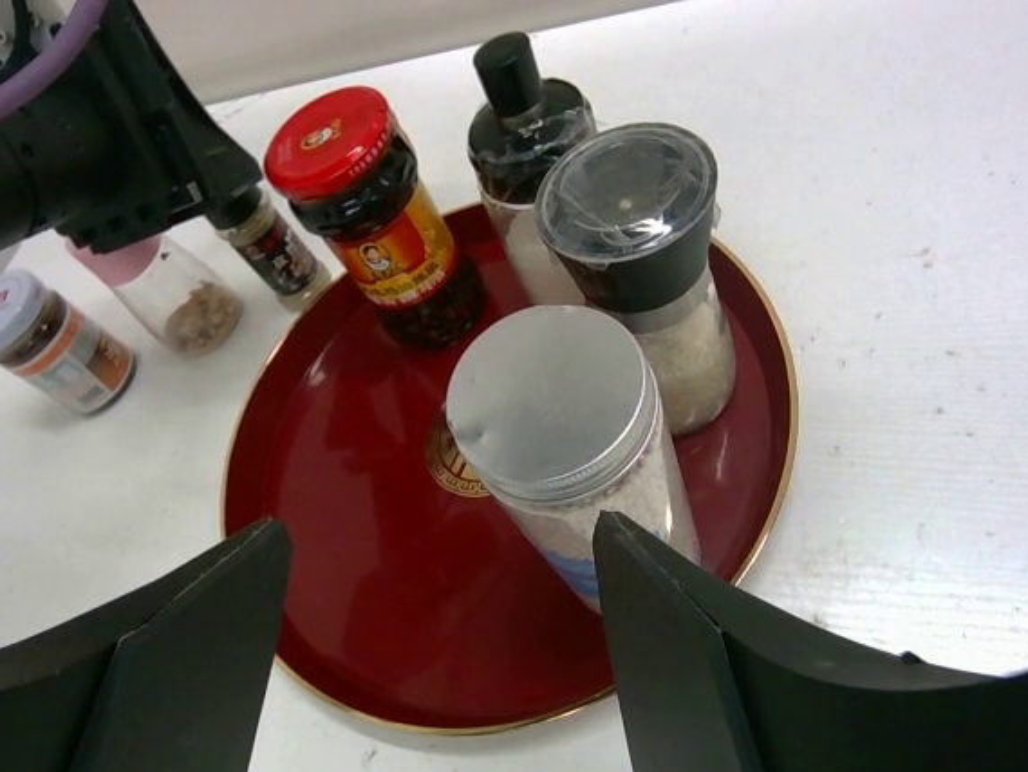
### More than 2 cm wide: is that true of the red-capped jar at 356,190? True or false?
True.

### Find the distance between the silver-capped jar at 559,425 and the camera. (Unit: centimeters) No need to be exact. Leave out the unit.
19

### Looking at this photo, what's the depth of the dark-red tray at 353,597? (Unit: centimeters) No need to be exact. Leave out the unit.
36

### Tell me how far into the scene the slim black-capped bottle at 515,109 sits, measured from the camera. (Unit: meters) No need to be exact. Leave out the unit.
0.30

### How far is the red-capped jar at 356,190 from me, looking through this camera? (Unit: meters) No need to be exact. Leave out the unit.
0.32

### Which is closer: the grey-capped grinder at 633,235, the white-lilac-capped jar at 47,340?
grey-capped grinder

